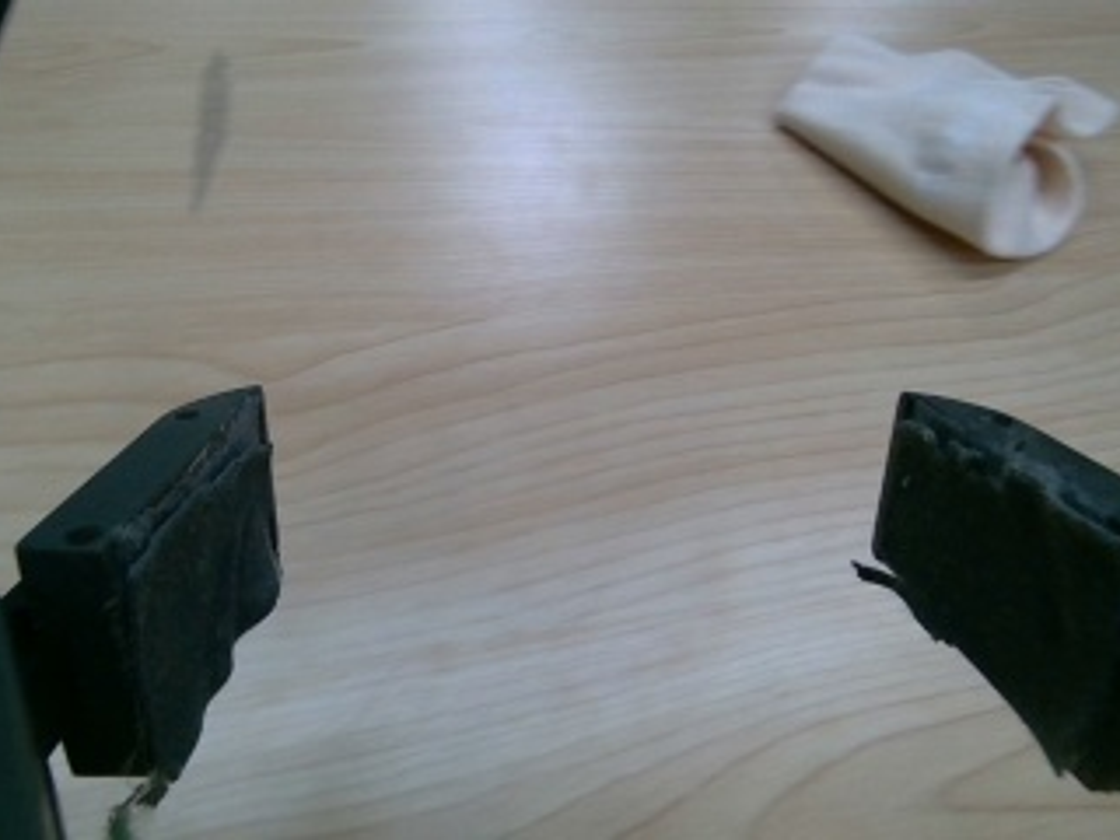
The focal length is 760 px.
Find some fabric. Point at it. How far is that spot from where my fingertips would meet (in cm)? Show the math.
Where the fingertips would meet: at (565, 470), depth ≈ 11.4 cm
Fabric: at (946, 131), depth ≈ 23.5 cm
Ahead = object depth - fingertip depth = 23.5 - 11.4 = 12.1 cm
Right of the fingertips ≈ 12.9 cm
Down from the fingertips ≈ -9.8 cm
Total distance = √(ahead² + right² + down²) = √(12.1² + 12.9² + (-9.8)²) = 20.2 cm
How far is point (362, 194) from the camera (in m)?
0.231
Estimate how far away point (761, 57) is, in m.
0.303
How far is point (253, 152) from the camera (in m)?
0.239
